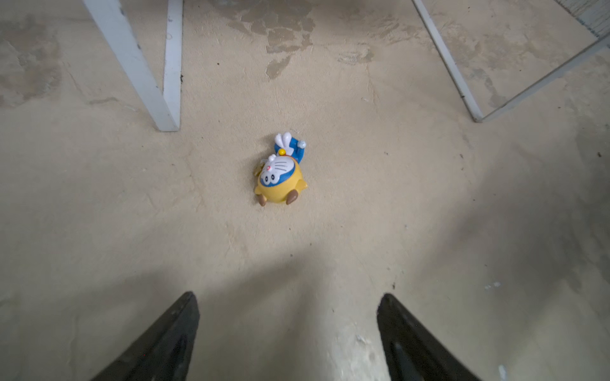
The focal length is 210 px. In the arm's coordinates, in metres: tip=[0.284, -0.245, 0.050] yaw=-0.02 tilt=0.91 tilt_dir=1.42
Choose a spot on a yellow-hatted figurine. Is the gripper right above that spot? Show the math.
Yellow-hatted figurine: at (280, 171)
Going straight down, the gripper lands at: (281, 303)
Offset right in the image ~ -0.005 m
Offset up in the image ~ 0.065 m
Image right, in the arm's axes = (cos(yaw), sin(yaw)) = (cos(-0.02), sin(-0.02)) = (1.000, -0.020)
Image up, in the arm's axes = (-sin(yaw), cos(yaw)) = (0.020, 1.000)
Move = offset right * image right + offset up * image up = -0.005 * (1.000, -0.020) + 0.065 * (0.020, 1.000) = (-0.004, 0.065) m
New position = tip + move = (0.284, -0.245) + (-0.004, 0.065) = (0.280, -0.180) m
Length of the move = sqrt((-0.004)**2 + 0.065**2) = 0.065 m
Lined up (within 0.02 m)? 0.065 >= 0.02, so no
